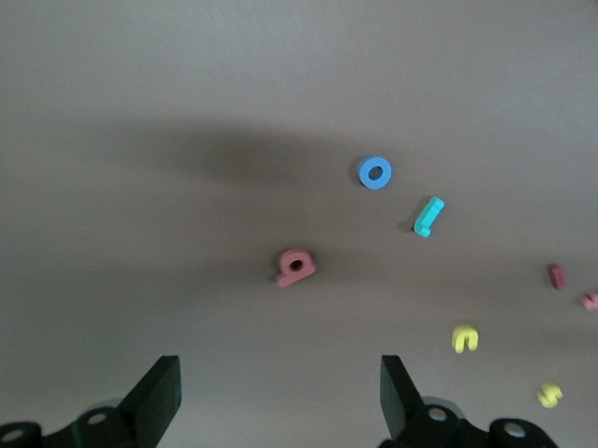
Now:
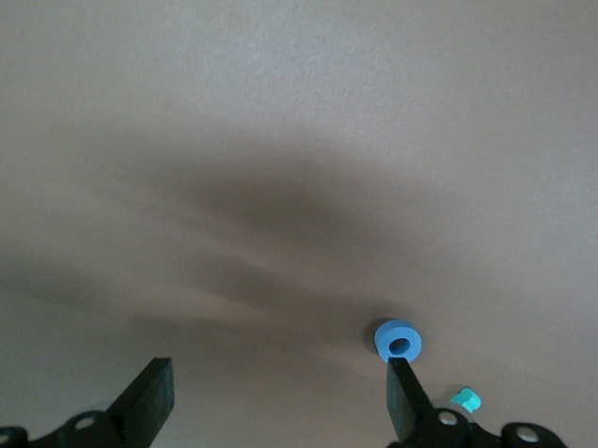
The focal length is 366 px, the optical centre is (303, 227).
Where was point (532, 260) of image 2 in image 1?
[455, 84]
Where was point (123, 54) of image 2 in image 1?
out of view
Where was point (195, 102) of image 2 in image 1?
[182, 19]
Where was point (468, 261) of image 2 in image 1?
[409, 96]
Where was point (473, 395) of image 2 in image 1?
[437, 199]
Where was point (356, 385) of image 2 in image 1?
[353, 213]
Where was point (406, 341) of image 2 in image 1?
[379, 168]
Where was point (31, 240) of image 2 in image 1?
[92, 158]
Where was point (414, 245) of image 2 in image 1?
[366, 93]
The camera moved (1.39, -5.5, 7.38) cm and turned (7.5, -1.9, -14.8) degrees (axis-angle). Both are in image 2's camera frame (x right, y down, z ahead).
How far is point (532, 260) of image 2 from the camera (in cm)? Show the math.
Match in image 1: (455, 84)
Lens distortion: small
Without the rotation = (455, 84) rotated by (-7.5, 1.9, 14.8) degrees = (489, 178)
Disparity in y = 178 - 260 = -82 px
Pixels from centre = 178 - 227 = -49 px
Depth = (focal length * move down - pixels from centre * move ahead) / disparity = (366 * (-5.5) - (-49) * 7.38) / (-82) = (-2013 - (-361.62)) / (-82) = -1651.38 / (-82) = 20.1 cm
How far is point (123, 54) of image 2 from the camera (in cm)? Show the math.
Match in image 1: out of view, so can't triangulate
Depth ~ 15.8 cm
